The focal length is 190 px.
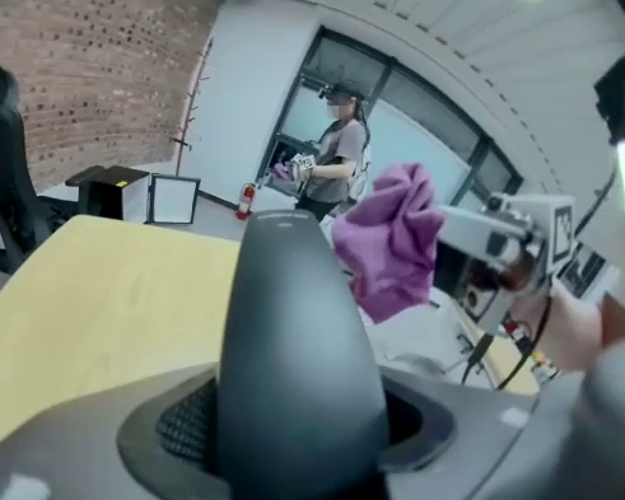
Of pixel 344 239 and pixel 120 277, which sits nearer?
pixel 344 239

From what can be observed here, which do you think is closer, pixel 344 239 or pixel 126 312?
pixel 344 239

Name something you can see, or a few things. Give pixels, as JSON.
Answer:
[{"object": "table", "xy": [70, 325]}, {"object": "handset", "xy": [298, 375]}]

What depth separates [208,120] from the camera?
73.05 inches

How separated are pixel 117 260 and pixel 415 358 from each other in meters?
2.24

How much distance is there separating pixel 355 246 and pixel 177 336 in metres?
0.27

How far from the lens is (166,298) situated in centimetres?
25.8

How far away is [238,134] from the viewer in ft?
6.45

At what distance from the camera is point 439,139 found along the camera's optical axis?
83.77 inches

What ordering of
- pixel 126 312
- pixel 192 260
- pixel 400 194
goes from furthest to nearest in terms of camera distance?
pixel 192 260
pixel 126 312
pixel 400 194

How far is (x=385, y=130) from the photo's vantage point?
2118 millimetres

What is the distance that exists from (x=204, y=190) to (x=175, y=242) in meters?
2.28

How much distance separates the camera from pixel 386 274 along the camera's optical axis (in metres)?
0.15

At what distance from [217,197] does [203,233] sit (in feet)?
2.74

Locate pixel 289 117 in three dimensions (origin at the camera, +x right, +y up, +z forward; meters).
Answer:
(-0.238, 1.609, 2.119)

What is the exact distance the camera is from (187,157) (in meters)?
2.03

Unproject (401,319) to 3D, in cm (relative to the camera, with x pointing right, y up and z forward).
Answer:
(101.5, -75.9, 200.0)

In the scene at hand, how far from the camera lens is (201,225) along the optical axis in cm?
176.3
